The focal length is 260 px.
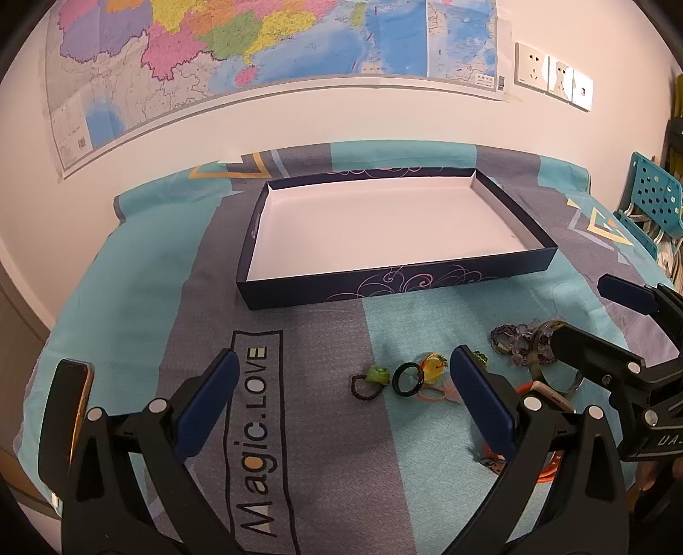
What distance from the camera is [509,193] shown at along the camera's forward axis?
0.327 meters

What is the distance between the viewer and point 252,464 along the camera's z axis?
4.59 inches

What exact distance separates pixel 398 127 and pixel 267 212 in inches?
9.93

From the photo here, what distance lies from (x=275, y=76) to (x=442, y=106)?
0.266 metres

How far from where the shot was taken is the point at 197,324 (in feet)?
0.634

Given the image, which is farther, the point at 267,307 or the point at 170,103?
the point at 170,103

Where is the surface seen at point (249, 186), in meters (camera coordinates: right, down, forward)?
(-0.155, -0.146, 0.395)

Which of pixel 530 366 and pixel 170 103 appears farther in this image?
pixel 170 103

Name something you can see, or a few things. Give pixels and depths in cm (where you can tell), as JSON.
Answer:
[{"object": "dark blue tray", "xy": [397, 281], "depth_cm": 19.8}, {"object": "blue perforated chair", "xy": [653, 200]}, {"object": "phone", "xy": [70, 410]}, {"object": "green charm", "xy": [377, 375], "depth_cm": 15.3}, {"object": "black ring", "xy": [409, 380]}]

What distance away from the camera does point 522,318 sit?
0.590ft

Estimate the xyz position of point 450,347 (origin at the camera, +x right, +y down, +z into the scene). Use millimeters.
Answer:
(75, 51, 171)

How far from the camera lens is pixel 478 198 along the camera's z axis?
320 millimetres

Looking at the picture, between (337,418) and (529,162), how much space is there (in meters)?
0.542

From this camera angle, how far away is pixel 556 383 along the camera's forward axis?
134mm

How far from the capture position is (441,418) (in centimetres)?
13.5

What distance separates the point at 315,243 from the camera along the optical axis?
10.22 inches

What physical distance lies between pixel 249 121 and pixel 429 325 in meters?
0.380

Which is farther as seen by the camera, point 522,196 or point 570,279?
point 522,196
